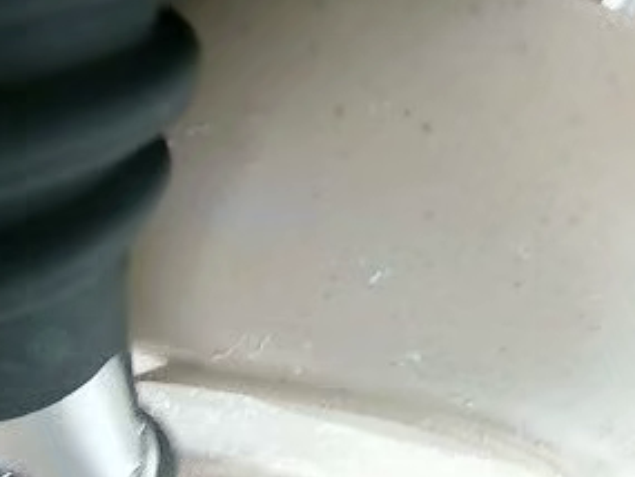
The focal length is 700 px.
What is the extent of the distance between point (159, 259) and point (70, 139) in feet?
0.246

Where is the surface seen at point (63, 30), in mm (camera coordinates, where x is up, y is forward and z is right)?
(19, 69, -23)

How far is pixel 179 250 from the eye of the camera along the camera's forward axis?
147mm

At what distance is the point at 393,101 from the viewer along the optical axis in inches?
5.29

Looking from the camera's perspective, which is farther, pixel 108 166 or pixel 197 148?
pixel 197 148

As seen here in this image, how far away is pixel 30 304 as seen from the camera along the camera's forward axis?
8.6cm

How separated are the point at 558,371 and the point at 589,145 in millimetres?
49

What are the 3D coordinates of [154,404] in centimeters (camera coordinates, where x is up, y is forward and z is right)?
(-4.3, 17.7, -4.2)

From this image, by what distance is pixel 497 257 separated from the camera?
143 mm

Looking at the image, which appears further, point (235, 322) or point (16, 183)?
point (235, 322)

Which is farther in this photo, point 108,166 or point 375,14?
point 375,14

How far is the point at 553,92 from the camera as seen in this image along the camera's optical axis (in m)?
0.133

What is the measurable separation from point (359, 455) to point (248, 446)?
34 millimetres

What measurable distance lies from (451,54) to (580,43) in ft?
0.068

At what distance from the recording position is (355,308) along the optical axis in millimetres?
149

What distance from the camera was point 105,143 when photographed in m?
0.078

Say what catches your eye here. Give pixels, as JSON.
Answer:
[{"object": "plate", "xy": [493, 239]}]

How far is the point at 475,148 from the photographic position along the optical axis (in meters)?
0.134
